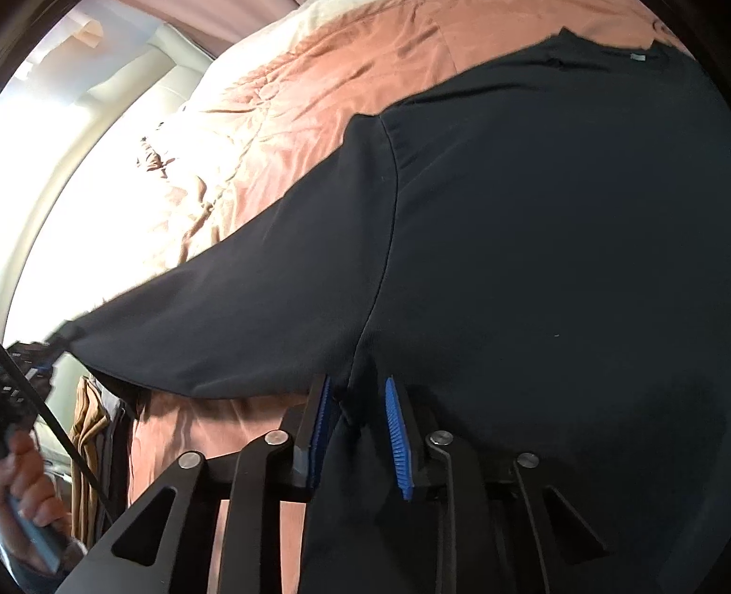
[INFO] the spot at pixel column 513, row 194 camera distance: 5.8 in
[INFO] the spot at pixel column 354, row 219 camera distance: 7.7 in
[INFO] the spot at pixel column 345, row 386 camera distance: 5.6 in
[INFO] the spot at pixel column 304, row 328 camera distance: 7.0 in
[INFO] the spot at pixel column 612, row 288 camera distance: 4.0 in
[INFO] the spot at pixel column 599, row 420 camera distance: 3.3 in
